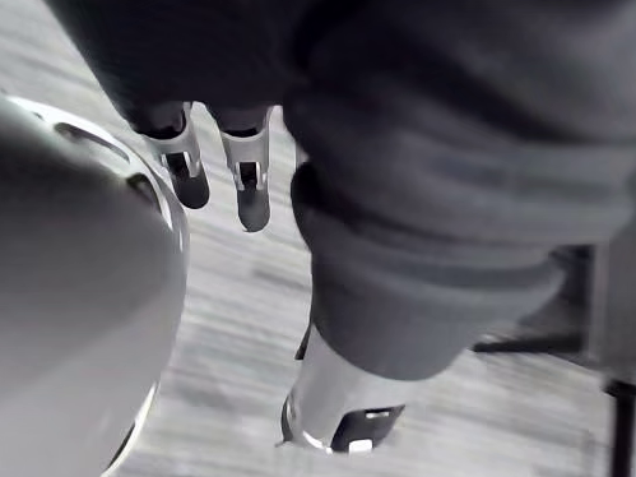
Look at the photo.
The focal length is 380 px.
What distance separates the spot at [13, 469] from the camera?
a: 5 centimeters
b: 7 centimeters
b
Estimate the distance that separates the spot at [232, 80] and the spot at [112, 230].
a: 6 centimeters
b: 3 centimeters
a
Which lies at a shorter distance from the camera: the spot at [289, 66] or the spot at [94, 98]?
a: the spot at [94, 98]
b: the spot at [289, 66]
b
